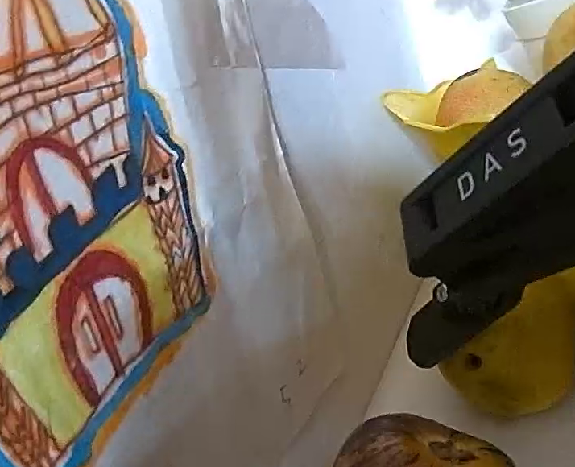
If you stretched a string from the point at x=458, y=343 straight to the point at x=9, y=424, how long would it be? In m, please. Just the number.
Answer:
0.128
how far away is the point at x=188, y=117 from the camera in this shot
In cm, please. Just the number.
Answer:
14.8
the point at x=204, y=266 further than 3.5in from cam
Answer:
yep
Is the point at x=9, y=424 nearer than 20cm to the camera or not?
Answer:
yep
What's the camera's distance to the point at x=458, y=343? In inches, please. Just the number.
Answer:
6.7
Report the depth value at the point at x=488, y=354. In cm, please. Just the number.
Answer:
17.4
